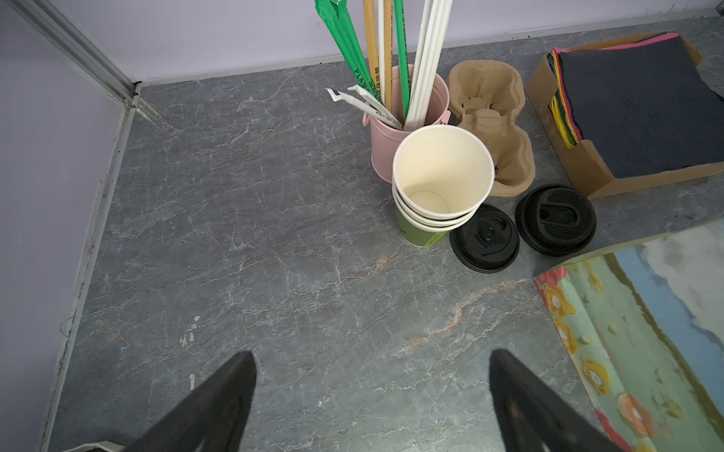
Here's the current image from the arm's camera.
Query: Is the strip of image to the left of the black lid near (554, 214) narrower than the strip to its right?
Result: no
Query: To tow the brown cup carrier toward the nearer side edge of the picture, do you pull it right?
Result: yes
